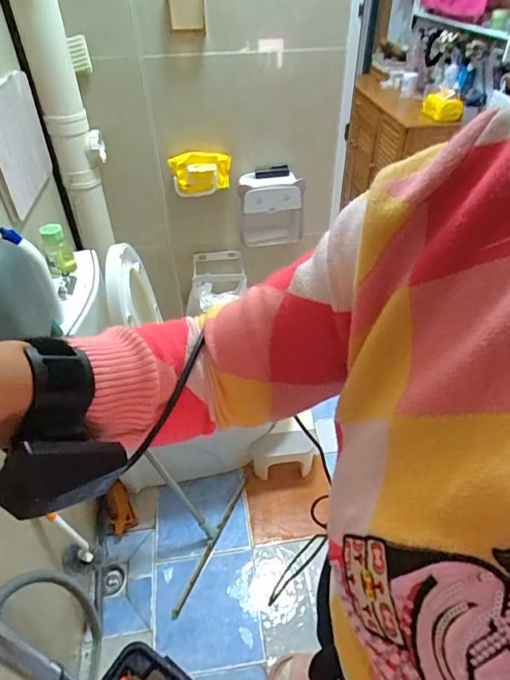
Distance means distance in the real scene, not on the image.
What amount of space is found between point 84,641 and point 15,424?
1.197m

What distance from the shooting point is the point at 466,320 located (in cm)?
21.5

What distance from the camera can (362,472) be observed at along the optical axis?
10.12 inches

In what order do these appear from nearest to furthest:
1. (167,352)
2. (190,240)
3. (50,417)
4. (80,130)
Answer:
(50,417), (167,352), (80,130), (190,240)

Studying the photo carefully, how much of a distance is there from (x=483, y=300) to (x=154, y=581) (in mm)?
1342

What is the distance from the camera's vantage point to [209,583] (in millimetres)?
1263

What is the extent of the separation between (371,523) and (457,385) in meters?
0.088

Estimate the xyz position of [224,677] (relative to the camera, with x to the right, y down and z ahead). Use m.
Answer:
(-0.077, 0.837, 1.108)

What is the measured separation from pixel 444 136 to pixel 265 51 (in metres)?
0.897

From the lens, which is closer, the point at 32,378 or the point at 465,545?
the point at 465,545

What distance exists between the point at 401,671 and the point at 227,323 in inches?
9.19

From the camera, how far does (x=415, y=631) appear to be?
0.206 m

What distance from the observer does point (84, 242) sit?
1.418 m

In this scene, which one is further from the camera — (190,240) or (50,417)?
(190,240)

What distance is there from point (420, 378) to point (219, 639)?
1229mm

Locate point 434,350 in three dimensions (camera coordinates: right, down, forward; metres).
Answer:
(0.091, 0.005, 0.226)

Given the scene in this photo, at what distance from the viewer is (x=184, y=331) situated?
0.353m

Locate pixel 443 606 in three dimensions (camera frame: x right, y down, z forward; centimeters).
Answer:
(8.4, 11.8, 19.9)

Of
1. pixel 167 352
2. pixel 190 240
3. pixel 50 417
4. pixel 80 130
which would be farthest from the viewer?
pixel 190 240

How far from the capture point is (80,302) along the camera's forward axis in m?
1.102

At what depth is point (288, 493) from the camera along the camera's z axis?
4.861 ft

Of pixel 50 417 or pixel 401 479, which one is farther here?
pixel 50 417

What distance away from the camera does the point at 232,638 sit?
3.858 ft
